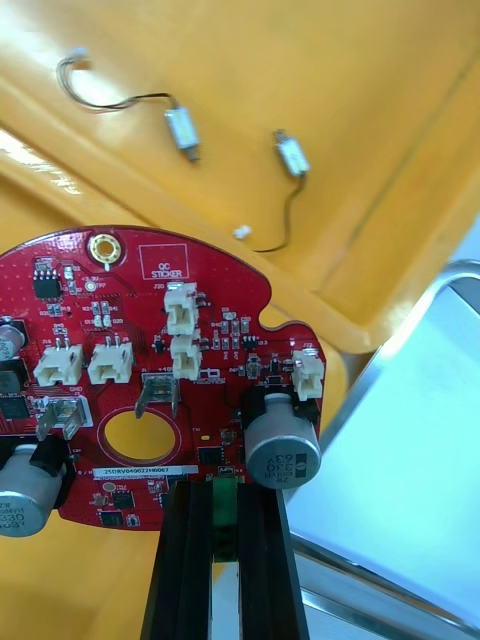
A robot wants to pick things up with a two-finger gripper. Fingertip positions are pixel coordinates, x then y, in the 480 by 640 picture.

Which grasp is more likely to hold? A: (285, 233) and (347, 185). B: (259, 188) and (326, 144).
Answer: B

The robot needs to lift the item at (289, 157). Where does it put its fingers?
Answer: [[264, 169], [309, 141]]

